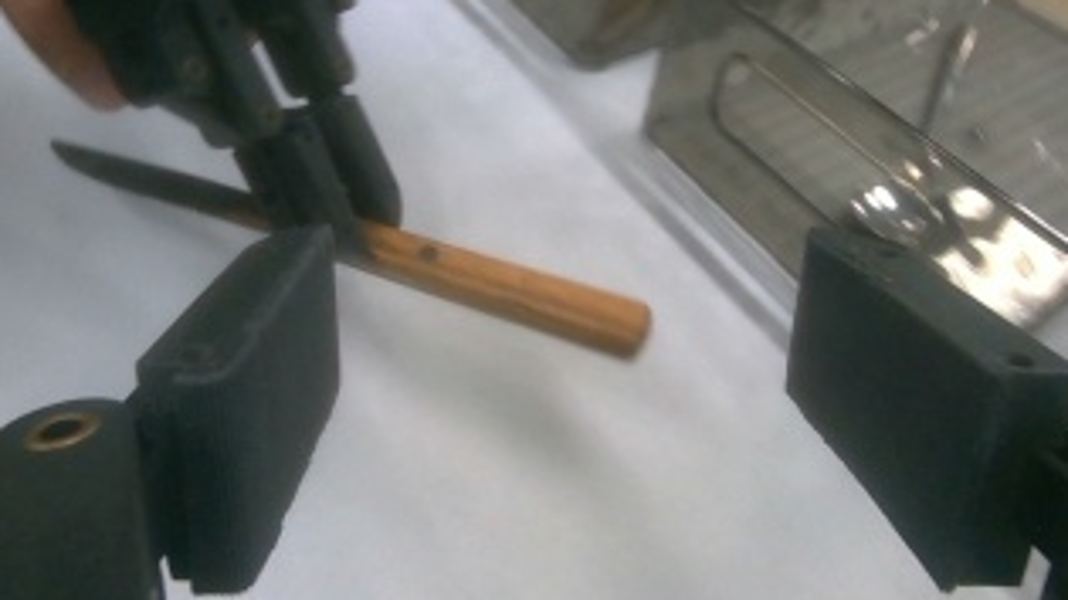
| the knife handle at (517, 293) span across | 1.5cm. |
| the knife handle at (517, 293) end-to-end length | 7.8cm. |
| depth of the knife handle at (517, 293) | 19.4cm. |
